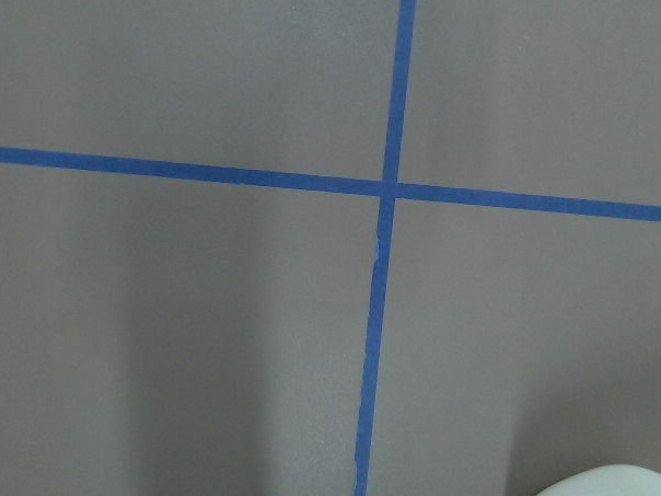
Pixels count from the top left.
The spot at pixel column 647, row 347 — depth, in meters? 0.337 meters.
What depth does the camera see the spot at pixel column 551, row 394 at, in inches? 13.3 inches.
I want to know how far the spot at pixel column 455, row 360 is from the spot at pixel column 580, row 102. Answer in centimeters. 18.5 centimeters.
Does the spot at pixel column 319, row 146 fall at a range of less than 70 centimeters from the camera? Yes.
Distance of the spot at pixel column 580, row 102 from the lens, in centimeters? 32.6 centimeters.
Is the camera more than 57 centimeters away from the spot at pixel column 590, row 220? No.
